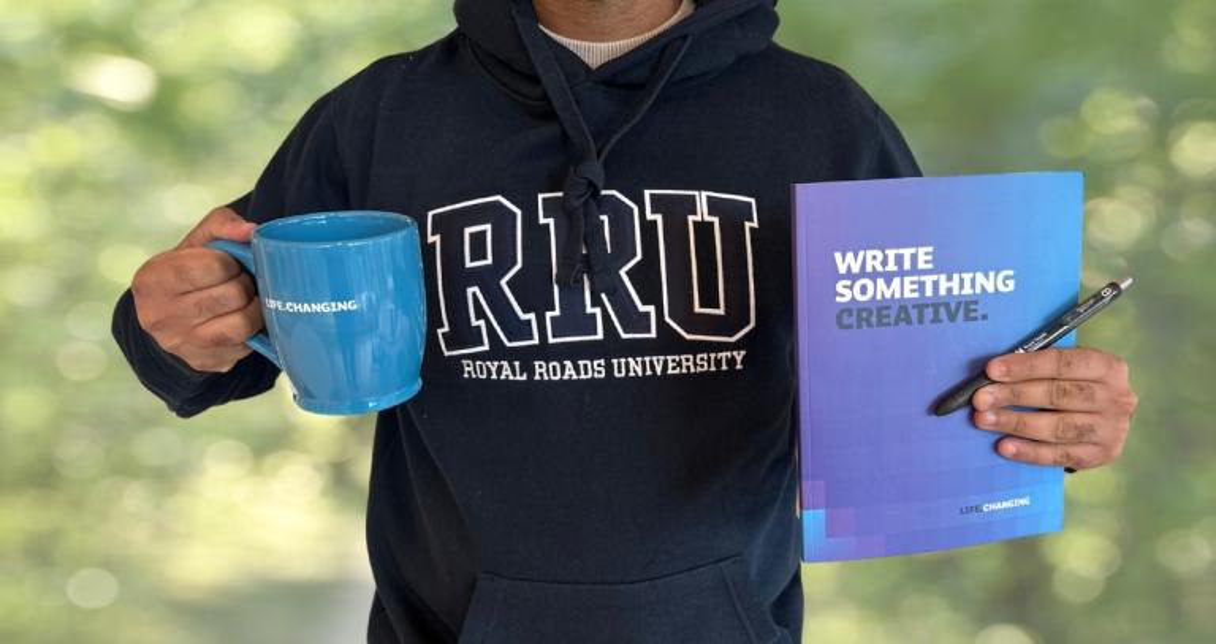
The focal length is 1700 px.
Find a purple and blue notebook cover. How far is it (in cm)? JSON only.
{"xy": [920, 356], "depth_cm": 102.5}
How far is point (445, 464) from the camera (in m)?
1.140
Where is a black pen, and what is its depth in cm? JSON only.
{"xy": [1036, 342], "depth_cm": 102.8}
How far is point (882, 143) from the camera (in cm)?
115.4
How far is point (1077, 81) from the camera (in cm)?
153.8
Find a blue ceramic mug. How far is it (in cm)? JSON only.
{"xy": [339, 306], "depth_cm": 94.4}
